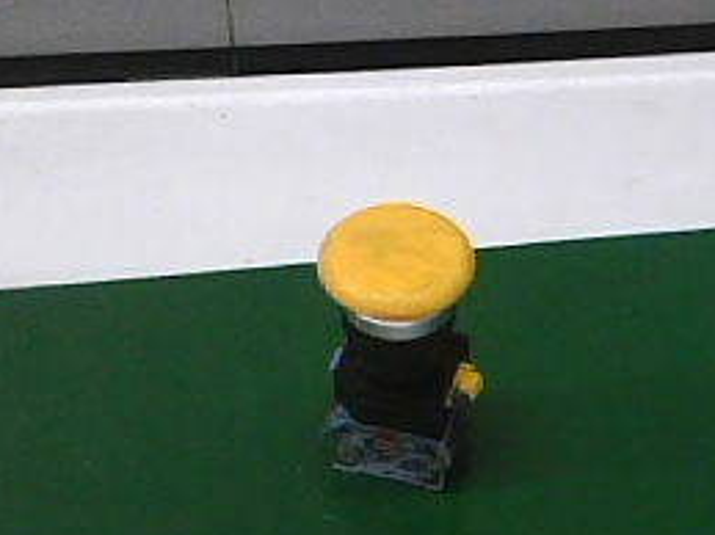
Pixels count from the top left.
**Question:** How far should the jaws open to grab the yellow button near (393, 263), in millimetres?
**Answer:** 36

